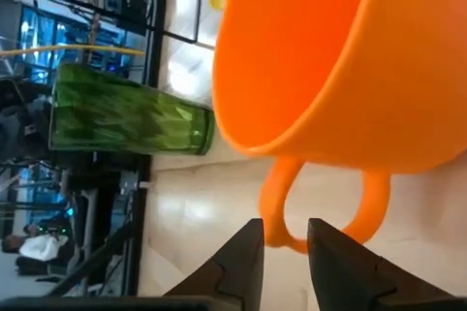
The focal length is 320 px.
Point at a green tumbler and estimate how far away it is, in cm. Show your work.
Position in the image: (114, 115)
Endpoints: (131, 151), (134, 82)
Span in pixels = sqrt((134 - 131)^2 + (151 - 82)^2) = 69 px
Real span: about 7.1 cm
Distance = focal length * real span / span in pixels = 320 * 7.1 / 69 = 32.9 cm
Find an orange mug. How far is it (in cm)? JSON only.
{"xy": [362, 85], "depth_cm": 7.4}
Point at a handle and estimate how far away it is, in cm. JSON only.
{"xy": [360, 229], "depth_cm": 13.4}
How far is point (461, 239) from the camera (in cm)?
12.9
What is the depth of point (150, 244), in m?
0.56
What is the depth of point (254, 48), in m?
0.14
